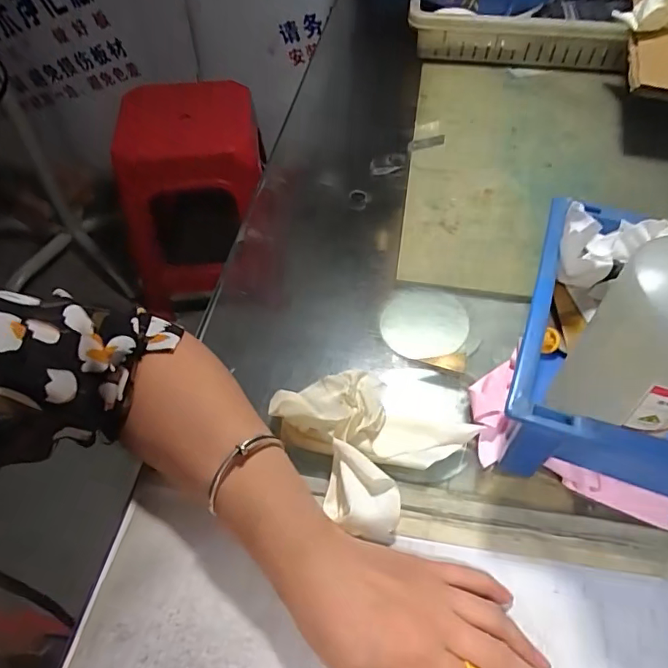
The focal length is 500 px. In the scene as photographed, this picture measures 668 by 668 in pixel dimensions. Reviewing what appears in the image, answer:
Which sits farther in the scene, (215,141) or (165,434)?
(215,141)

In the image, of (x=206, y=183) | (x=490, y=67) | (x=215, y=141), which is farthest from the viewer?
(x=215, y=141)

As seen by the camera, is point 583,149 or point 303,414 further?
point 583,149

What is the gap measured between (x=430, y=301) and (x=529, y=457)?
16.9 centimetres

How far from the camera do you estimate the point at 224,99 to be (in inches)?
56.01

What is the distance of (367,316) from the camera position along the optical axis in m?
0.449

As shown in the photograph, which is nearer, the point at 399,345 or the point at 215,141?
the point at 399,345

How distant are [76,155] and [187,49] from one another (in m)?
0.620

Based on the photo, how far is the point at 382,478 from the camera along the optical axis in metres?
0.322

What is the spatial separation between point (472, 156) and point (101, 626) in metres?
0.601

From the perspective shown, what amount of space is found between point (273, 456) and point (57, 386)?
13.0 centimetres

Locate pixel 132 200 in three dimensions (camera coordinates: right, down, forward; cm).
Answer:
(-53.1, -35.0, 132.1)

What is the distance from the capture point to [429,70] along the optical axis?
75.4 centimetres

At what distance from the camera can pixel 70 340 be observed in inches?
10.94

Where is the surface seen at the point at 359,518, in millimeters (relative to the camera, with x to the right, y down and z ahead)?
(16, 117, 317)

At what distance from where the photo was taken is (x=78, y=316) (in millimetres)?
291

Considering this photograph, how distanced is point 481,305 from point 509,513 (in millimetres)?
198

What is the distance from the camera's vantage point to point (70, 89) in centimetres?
157.0

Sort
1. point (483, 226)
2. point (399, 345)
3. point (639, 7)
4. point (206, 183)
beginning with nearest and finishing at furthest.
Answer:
point (399, 345) → point (483, 226) → point (639, 7) → point (206, 183)

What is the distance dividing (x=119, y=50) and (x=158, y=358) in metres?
1.458

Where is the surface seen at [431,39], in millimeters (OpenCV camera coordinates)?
(138, -418, 713)

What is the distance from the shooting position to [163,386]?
32.8cm

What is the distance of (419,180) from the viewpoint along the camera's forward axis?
54.3 centimetres
